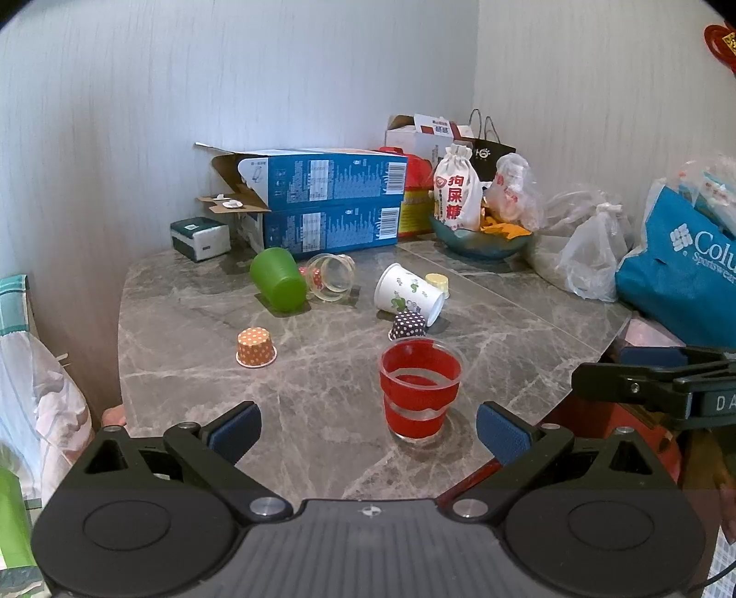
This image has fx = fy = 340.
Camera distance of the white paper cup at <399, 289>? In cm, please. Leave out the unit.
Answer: 44.7
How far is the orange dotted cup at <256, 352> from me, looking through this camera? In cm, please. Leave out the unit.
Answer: 36.6
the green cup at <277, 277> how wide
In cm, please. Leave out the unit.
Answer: 6.1
